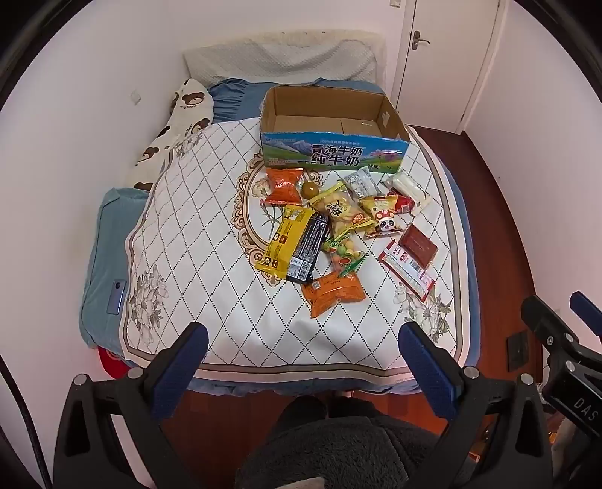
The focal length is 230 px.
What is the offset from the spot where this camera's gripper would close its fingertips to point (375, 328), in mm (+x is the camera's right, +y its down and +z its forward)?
(129, 97, 260)

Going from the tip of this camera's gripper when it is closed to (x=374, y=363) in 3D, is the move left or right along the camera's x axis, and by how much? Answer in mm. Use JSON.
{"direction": "right", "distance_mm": 133}

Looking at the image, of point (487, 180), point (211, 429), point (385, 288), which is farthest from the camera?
point (487, 180)

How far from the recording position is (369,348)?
0.391m

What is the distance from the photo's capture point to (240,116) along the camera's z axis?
1.284 metres

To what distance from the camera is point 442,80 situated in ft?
4.100

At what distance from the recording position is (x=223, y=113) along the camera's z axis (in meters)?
1.296

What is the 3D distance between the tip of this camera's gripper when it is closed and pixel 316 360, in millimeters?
331

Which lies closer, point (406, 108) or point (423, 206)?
point (423, 206)

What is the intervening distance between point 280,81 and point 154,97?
0.921 m

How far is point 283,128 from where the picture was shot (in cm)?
54.1

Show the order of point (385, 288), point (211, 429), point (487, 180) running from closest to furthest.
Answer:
1. point (385, 288)
2. point (211, 429)
3. point (487, 180)

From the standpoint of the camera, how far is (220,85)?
4.328 feet

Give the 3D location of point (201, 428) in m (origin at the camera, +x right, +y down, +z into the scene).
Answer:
(-0.589, 0.982, 0.933)

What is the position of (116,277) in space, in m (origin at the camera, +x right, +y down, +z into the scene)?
(-0.802, 0.091, 0.736)

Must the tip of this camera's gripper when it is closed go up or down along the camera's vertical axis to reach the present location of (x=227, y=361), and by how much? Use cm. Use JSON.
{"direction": "down", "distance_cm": 18.8}

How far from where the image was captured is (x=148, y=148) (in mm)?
1070

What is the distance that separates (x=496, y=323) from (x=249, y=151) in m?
1.710

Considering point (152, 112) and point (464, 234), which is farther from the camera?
point (152, 112)

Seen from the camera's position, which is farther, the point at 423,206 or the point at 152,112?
the point at 152,112

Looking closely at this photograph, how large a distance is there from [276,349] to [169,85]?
1908mm

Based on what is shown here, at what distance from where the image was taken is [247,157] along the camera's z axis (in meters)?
0.514

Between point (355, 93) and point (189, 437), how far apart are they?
175.1 centimetres

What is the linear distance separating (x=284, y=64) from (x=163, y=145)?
1.004 metres

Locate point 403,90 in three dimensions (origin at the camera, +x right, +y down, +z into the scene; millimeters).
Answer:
(831, -1390, 1434)

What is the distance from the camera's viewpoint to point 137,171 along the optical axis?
3.343 feet

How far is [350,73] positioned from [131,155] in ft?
5.157
